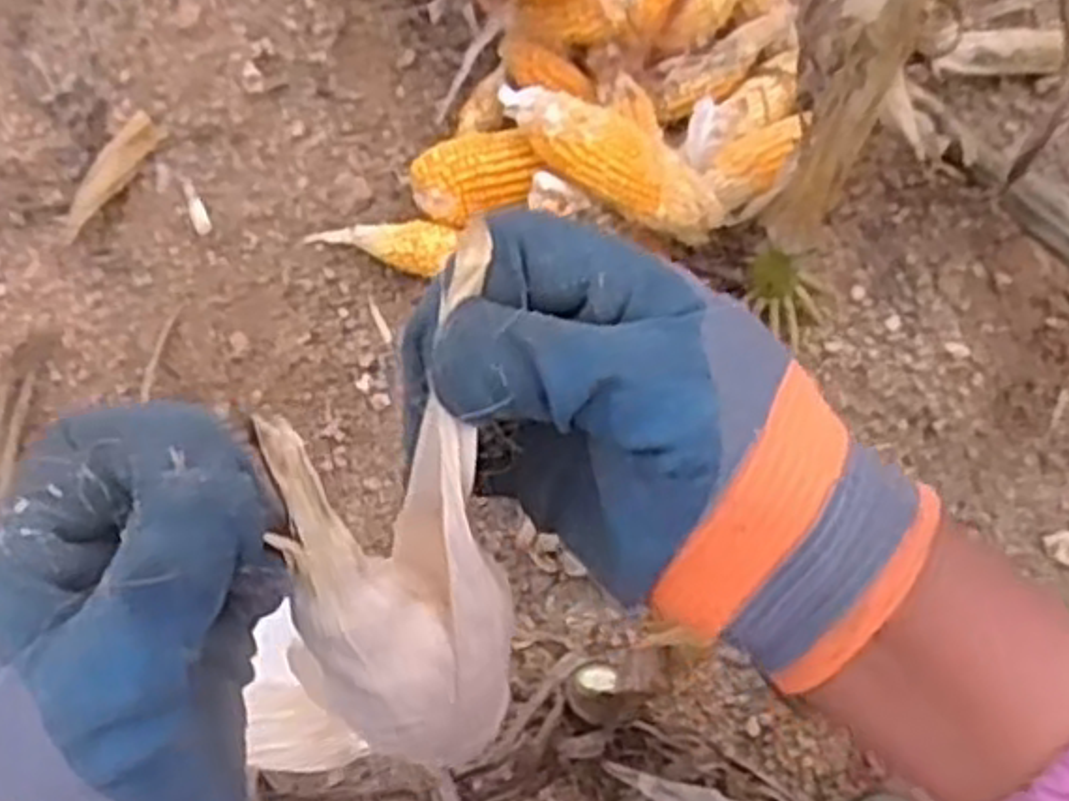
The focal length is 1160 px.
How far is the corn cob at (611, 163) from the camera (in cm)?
75.7
